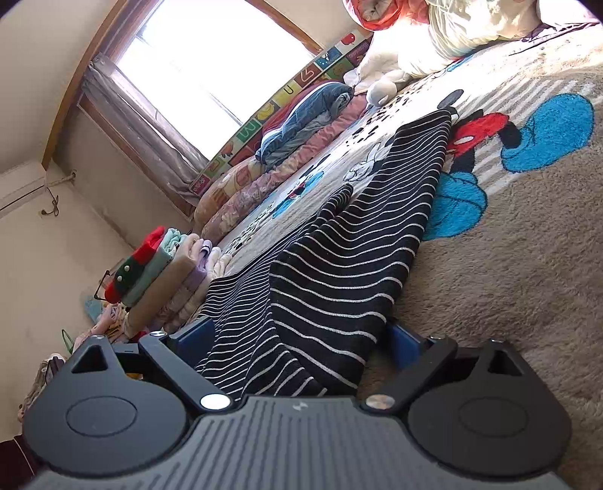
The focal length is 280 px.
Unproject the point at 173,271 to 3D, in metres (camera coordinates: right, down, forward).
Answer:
(-0.268, 0.037, 0.564)

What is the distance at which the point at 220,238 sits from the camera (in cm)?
150.9

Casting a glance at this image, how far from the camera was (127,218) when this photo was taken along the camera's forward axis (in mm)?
2171

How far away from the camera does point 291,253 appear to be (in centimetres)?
22.8

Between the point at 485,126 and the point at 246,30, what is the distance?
5.967ft

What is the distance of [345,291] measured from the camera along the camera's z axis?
0.175 metres

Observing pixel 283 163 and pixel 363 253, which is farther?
pixel 283 163

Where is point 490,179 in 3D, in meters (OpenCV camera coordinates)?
(0.130, -0.051, 0.152)

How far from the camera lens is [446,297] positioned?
0.124 metres

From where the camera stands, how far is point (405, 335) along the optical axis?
104mm

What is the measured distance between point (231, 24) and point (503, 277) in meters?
2.019

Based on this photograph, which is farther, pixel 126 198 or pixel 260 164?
pixel 126 198

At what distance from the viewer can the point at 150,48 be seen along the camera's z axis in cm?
143.1

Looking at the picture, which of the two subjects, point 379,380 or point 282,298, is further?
point 282,298

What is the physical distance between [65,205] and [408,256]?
2826 millimetres

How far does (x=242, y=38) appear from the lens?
1389 mm

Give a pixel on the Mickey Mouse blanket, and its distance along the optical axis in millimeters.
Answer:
[509, 245], 108 millimeters

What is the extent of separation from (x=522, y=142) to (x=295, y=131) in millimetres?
1189
